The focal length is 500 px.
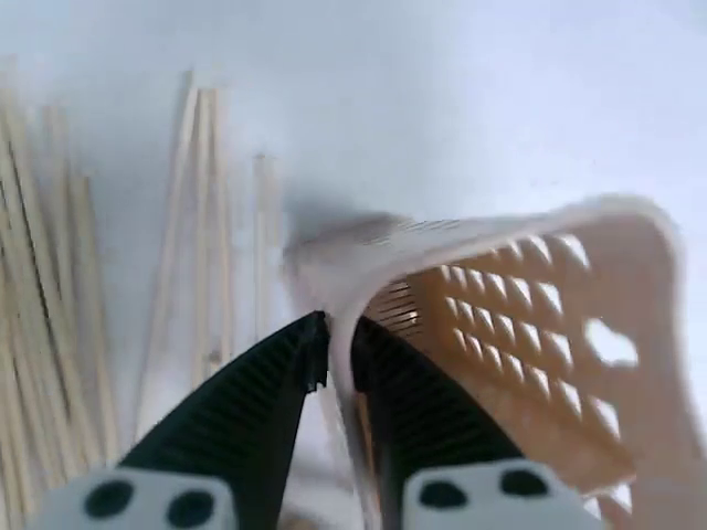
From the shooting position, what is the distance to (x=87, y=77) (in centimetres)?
22.8

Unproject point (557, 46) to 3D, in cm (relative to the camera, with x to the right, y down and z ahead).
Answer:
(10.6, -12.0, 27.5)

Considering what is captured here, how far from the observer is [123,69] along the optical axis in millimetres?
231

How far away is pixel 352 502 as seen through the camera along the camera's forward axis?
0.861 ft

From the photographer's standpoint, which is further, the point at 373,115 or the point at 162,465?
the point at 373,115

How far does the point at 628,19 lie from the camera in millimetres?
283

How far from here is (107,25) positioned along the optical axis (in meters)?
0.229

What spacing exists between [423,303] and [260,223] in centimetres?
9.1

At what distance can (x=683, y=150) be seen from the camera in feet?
0.961

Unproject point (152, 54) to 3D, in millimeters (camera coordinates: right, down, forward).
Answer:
(-98, -98, 233)

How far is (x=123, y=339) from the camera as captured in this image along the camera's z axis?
0.774 feet

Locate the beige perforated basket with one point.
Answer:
[529,332]

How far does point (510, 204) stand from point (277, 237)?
0.417 ft

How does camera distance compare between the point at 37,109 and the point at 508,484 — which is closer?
the point at 508,484

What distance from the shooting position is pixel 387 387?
108 millimetres

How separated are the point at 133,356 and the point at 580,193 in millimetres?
249

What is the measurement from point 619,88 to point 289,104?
0.610 feet
